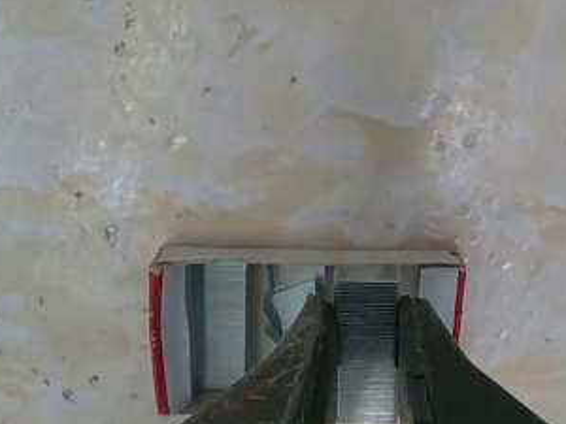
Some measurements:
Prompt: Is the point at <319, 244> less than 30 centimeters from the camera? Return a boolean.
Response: True

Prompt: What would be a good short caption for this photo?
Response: Gripper reaching into a box of metal strips

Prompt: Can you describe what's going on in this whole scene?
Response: Two dark gripper fingers reach in from the bottom of the view over an open box with red outer sides and a pale interior. Silvery, finely ridged strips are in the box, and one is between the fingers. The box rests on a mottled cream, tan and grey surface with small dark specks and pits.

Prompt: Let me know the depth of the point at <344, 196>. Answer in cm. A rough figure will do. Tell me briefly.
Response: 16 centimeters.

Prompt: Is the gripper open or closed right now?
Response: It is partly closed, with its fingers on either side of a silvery ridged strip.

